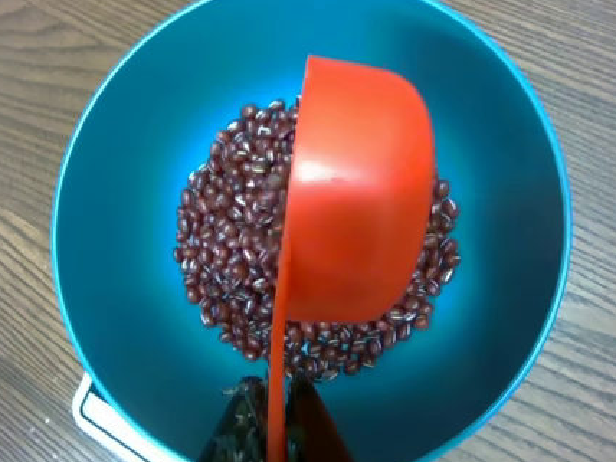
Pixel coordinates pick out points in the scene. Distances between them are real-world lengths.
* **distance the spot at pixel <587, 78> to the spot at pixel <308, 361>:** 7.9 inches.
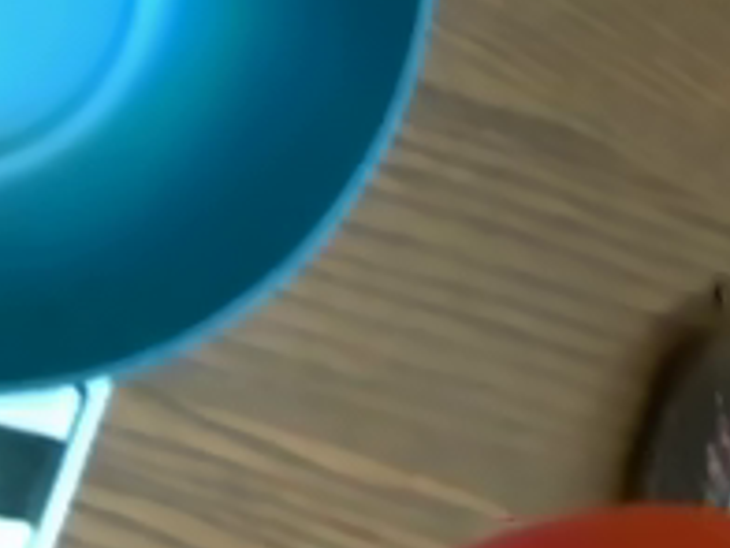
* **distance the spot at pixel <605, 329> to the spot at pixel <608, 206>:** 1.6 inches.
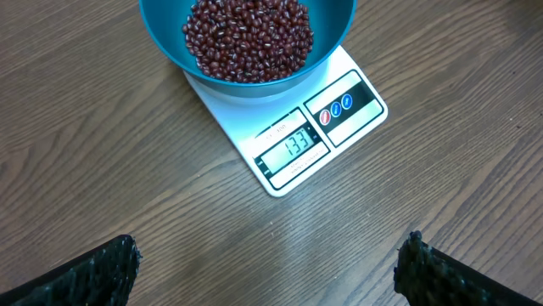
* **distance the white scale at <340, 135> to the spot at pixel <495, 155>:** 6.8 inches.
